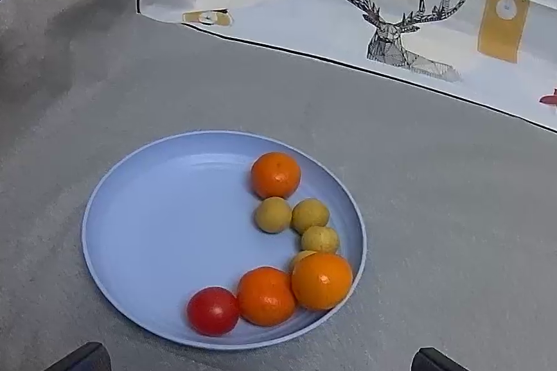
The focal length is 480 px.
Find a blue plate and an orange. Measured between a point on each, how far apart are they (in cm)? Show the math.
Blue plate: at (167, 227), depth ~ 34.0 cm
Orange: at (264, 291), depth ~ 28.6 cm
Offset in the image plane ~ 7.9 cm
Depth offset = 34.0 - 28.6 = 5.4 cm
Distance = sqrt(offset in the image plane**2 + depth offset**2) = sqrt(7.9**2 + 5.4**2) = 9.6 cm
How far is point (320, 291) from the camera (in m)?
0.28
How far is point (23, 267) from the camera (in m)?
0.31
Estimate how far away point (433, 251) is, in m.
0.35
